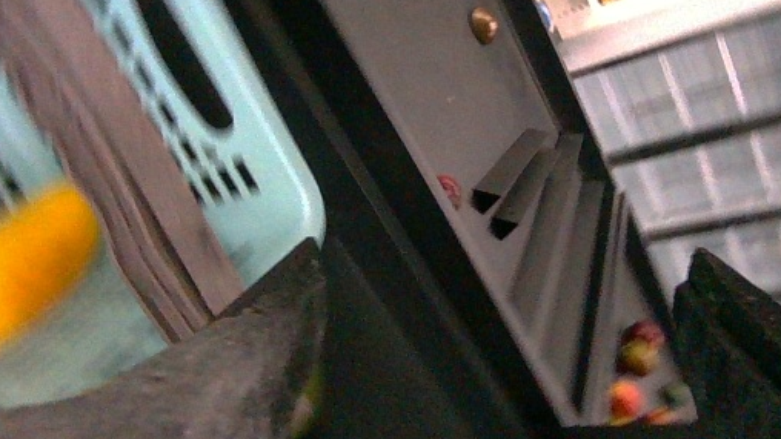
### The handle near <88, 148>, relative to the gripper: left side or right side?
left

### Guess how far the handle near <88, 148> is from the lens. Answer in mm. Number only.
164

